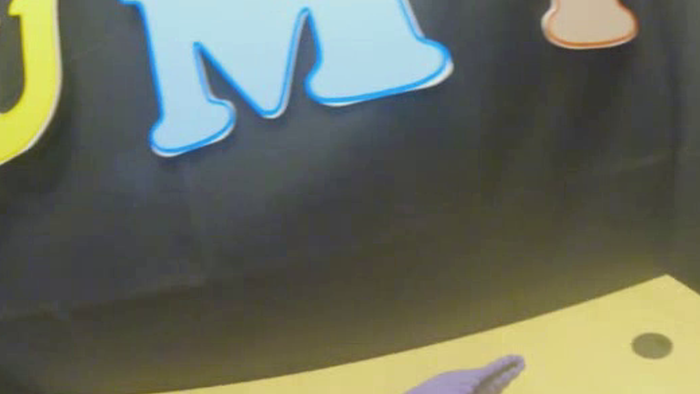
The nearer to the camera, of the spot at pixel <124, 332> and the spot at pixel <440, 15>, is the spot at pixel <440, 15>.
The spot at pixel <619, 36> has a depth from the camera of 43.3cm.
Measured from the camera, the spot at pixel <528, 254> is 50.7cm away.
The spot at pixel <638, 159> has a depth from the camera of 48.0cm.
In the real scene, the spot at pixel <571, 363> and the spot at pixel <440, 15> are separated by 47.2cm, point to point.
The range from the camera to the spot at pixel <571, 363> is 42.0cm.
